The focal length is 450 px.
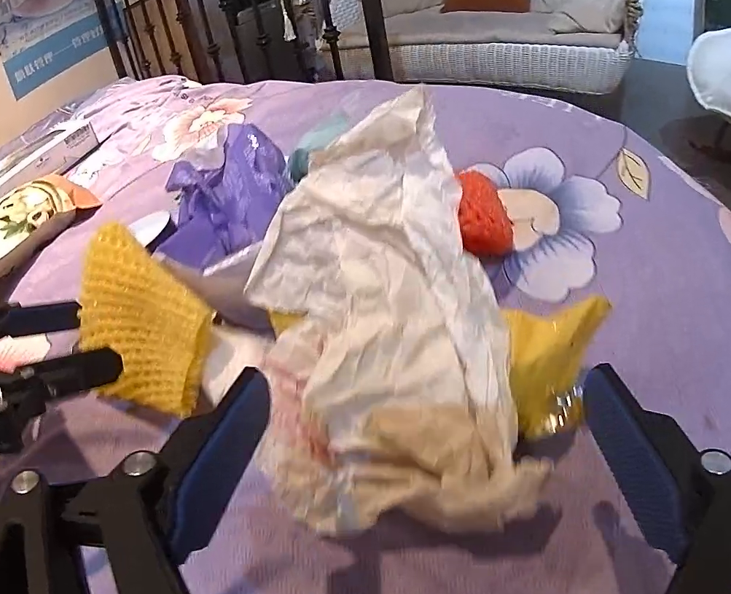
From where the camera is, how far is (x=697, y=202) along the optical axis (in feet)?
0.795

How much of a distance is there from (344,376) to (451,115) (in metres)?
0.302

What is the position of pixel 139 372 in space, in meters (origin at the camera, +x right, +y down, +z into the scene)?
(-0.117, 0.041, 0.209)

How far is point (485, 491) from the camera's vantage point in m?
0.125

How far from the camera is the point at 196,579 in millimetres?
153

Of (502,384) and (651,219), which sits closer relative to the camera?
(502,384)

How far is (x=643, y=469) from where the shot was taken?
2.88 inches

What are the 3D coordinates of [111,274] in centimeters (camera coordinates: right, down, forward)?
(-13.1, -0.8, 20.4)

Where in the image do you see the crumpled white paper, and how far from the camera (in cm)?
(396, 308), 15.9 cm

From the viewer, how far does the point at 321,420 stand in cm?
16.0

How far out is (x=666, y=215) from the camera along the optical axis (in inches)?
9.44

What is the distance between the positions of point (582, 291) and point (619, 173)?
115 millimetres

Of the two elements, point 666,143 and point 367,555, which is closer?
point 367,555

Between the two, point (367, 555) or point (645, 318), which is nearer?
point (367, 555)

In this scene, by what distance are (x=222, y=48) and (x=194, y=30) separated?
0.369 ft

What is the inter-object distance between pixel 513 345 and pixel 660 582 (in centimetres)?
11.3

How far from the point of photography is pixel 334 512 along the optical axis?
14.7 centimetres

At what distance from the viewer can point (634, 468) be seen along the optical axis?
7.7cm
